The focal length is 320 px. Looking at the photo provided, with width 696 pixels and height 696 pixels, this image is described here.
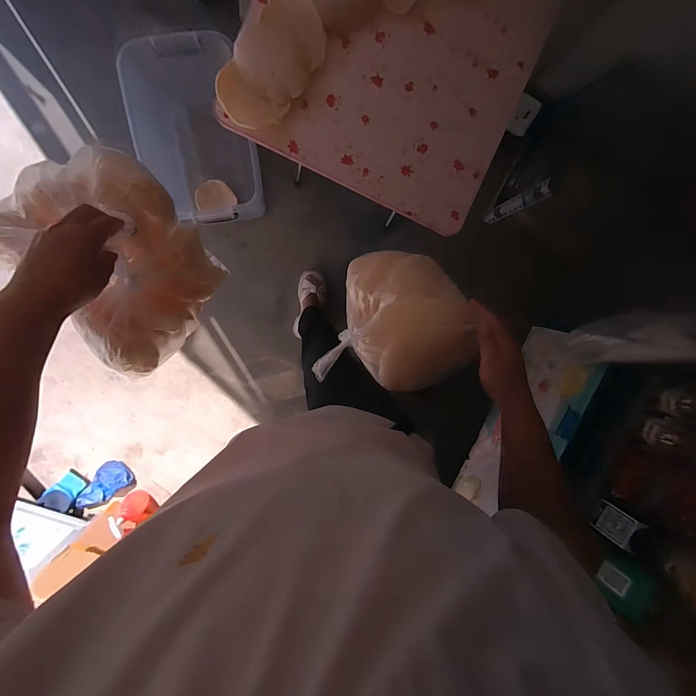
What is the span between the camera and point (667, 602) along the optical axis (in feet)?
2.495

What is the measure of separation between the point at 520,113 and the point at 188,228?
3.931ft

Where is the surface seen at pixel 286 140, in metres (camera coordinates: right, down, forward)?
(-0.133, -0.444, 0.692)

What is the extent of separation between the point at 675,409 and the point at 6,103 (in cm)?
217.9

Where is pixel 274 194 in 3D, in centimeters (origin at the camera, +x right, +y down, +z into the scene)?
(-26.0, -54.6, 114.7)

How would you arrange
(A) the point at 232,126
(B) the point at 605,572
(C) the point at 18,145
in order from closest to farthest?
(A) the point at 232,126 < (B) the point at 605,572 < (C) the point at 18,145

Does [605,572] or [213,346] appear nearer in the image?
[605,572]

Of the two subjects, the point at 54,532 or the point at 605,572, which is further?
the point at 54,532

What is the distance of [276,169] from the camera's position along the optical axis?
111.5cm

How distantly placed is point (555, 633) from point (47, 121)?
1730 millimetres

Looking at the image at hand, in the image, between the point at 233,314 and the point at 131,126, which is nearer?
the point at 131,126

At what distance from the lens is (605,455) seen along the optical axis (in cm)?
84.0

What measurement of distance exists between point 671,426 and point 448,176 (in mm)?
801

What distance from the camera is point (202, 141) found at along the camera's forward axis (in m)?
1.125

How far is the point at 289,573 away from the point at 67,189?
0.543 meters

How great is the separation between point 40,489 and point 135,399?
0.548 metres

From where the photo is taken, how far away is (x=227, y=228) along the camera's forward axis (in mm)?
1153

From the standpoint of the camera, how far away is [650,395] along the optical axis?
0.811 m

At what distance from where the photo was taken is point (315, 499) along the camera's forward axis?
254mm

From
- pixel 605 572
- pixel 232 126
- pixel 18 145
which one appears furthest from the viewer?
pixel 18 145

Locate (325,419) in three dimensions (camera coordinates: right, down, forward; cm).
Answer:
(-3.2, 10.2, 45.8)

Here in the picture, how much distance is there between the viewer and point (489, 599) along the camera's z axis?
19.4 centimetres

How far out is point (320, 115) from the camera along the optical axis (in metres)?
0.692
